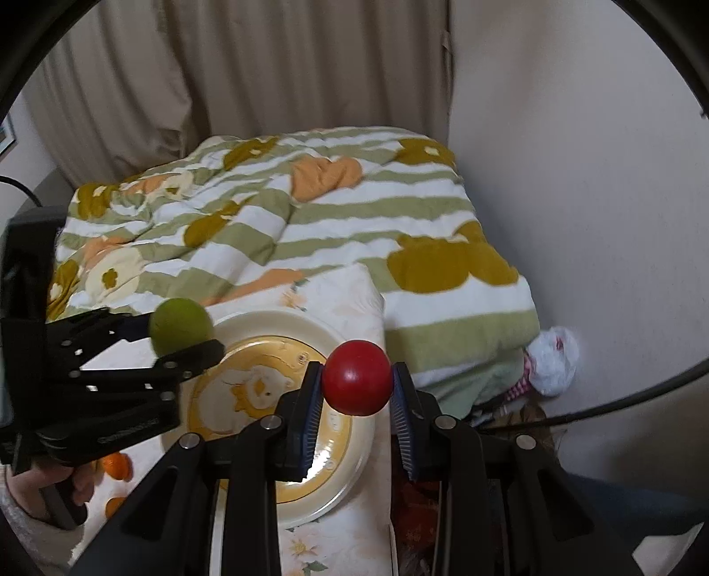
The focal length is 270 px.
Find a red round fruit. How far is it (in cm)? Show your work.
Pixel: (357, 376)
Edges: (321, 378), (392, 378)
Size in pixels = 392 - 321 = 71 px
Actual size ≈ 2.9 cm
Distance from the camera = focal length × actual size / size in pixels = 270 × 2.9 / 71 = 11.0 cm
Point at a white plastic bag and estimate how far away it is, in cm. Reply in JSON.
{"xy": [551, 360], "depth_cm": 49.3}
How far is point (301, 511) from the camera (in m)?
0.16
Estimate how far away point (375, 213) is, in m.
0.65
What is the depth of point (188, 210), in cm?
68.5
